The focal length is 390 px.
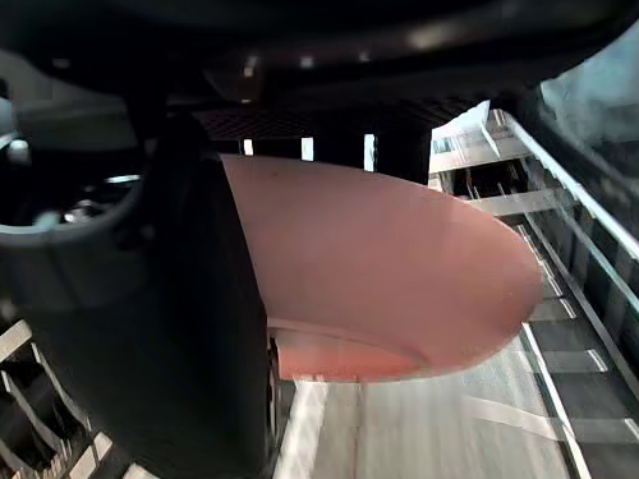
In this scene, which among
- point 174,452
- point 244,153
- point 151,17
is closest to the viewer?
point 151,17

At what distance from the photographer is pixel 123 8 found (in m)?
0.042

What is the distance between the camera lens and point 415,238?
88mm

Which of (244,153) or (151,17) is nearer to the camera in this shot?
(151,17)

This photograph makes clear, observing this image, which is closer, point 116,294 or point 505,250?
point 116,294

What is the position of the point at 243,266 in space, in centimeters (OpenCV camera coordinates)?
(-1.3, 0.5, 6.4)

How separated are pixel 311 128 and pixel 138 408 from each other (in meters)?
0.063

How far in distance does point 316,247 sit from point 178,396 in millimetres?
41

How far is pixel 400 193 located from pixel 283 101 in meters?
0.037

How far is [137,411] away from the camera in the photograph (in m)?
0.058

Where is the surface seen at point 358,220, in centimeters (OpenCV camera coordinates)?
(0.9, -0.4, 8.6)

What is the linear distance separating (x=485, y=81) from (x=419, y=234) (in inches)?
1.52

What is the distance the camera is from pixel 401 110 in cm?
7.6

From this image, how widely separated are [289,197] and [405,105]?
31mm

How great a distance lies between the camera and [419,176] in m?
0.102

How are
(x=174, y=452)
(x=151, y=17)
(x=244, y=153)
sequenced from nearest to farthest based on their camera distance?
1. (x=151, y=17)
2. (x=174, y=452)
3. (x=244, y=153)

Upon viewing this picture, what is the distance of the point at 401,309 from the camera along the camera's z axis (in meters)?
0.090

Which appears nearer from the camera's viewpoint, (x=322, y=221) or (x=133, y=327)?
(x=133, y=327)

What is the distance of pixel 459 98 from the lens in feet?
0.216

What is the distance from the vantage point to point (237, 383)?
63 mm

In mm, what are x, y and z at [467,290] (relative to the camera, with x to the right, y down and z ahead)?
(35, 12, 94)

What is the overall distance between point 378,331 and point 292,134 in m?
0.049

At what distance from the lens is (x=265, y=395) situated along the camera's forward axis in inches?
2.93
